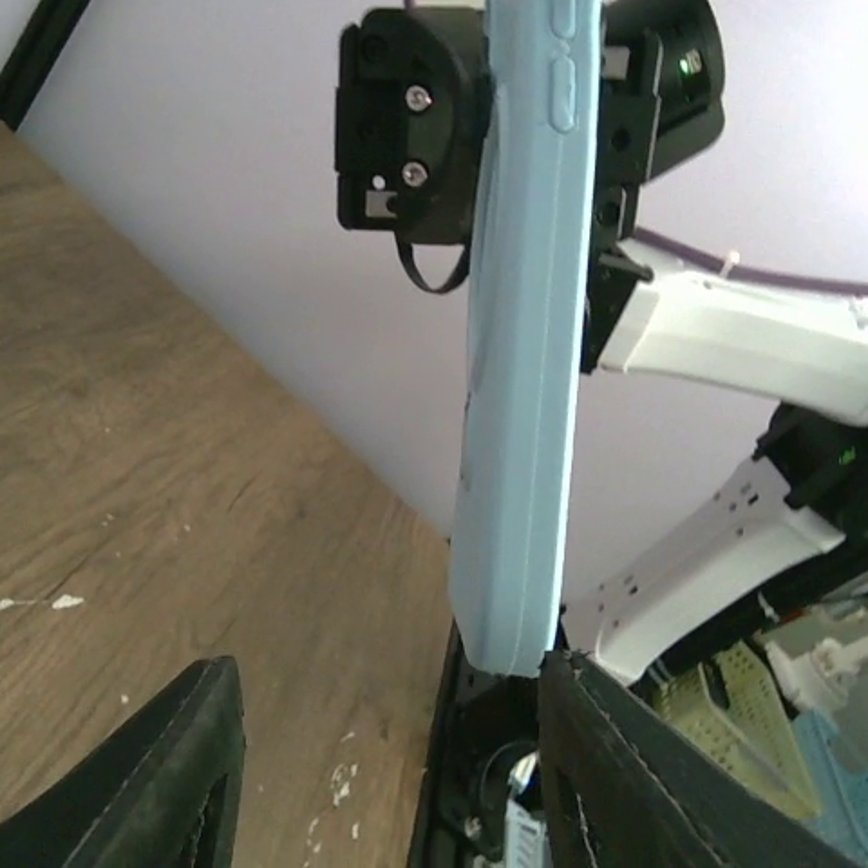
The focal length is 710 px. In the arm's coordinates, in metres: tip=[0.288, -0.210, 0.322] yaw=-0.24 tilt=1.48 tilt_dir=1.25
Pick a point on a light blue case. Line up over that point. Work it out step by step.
Light blue case: pixel (536, 179)
Going straight down, the gripper lands: below the picture
Error right in the picture ≈ -0.021 m
Error up in the picture ≈ 0.044 m
Picture right, in the arm's axes = (cos(yaw), sin(yaw)) = (cos(-0.24), sin(-0.24)) = (0.971, -0.238)
Picture up, in the arm's axes = (-sin(yaw), cos(yaw)) = (0.238, 0.971)
Move = error right × picture right + error up × picture up = -0.021 × (0.971, -0.238) + 0.044 × (0.238, 0.971) = (-0.010, 0.048) m
New position = tip + move = (0.288, -0.210) + (-0.010, 0.048) = (0.278, -0.162) m
Length of the move = √((-0.010)² + 0.048²) = 0.049 m
Already lined up (within 0.02 m)? 0.049 ≥ 0.02, so no
